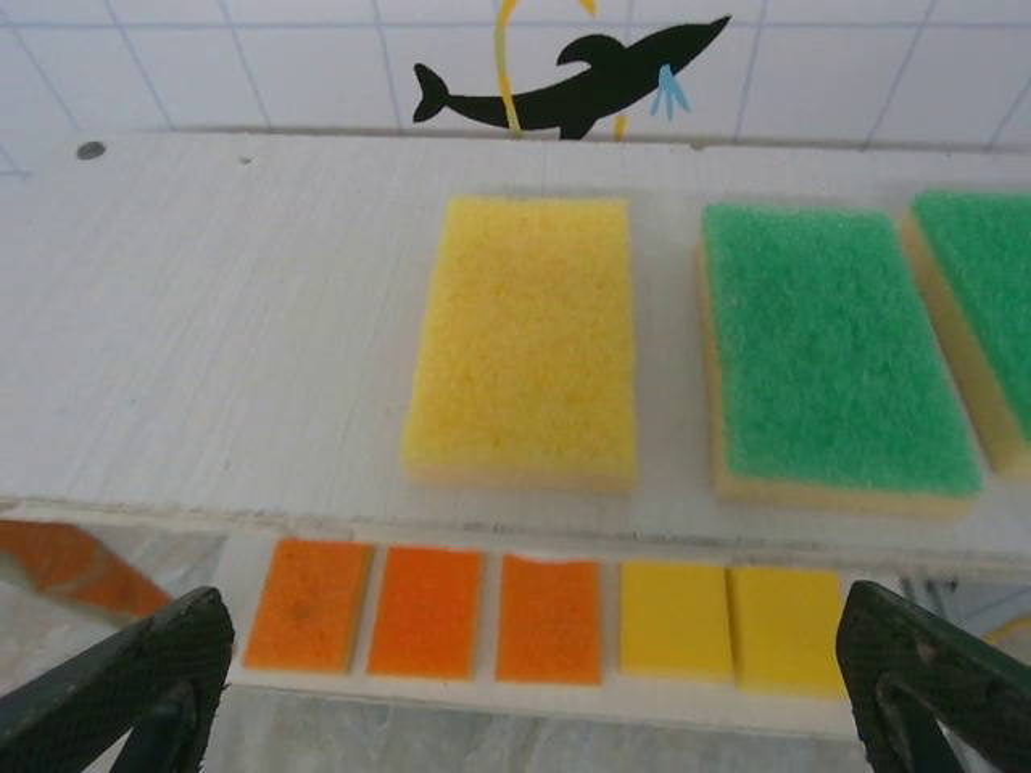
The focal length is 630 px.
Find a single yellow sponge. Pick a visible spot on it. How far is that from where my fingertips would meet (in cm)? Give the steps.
Where the fingertips would meet: at (535, 617), depth ≈ 9.5 cm
Single yellow sponge: at (524, 338), depth ≈ 19.7 cm
Ahead = object depth - fingertip depth = 19.7 - 9.5 = 10.2 cm
Right of the fingertips ≈ -0.1 cm
Down from the fingertips ≈ -5.0 cm
Distance = √(ahead² + right² + down²) = √(10.2² + (-0.1)² + (-5.0)²) = 11.4 cm
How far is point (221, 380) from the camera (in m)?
0.213
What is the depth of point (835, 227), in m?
0.225
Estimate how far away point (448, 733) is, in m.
0.456
